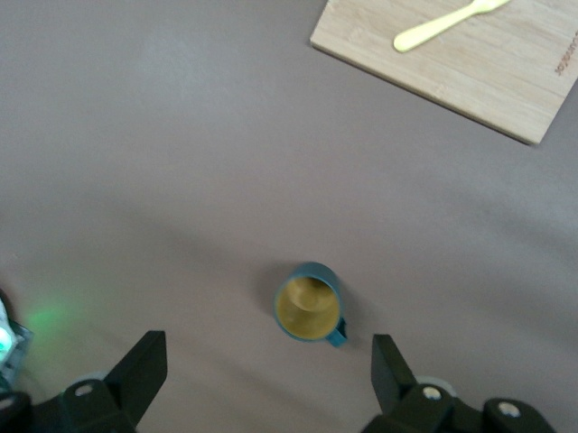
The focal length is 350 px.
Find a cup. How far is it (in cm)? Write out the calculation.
Location: (308, 304)
Edge pixels: (273, 308), (342, 303)
Span in pixels = √((342 - 273)² + (308 - 303)²) = 69 px
Real span ≈ 8.3 cm
Distance from the camera = focal length · real span / span in pixels = 350 · 8.3 / 69 = 42.1 cm
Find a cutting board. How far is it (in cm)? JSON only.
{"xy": [502, 68], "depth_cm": 44.5}
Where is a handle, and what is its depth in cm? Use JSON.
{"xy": [408, 40], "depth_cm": 45.1}
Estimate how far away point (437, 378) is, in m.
0.494
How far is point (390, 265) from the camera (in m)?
0.491
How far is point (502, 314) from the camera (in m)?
0.475
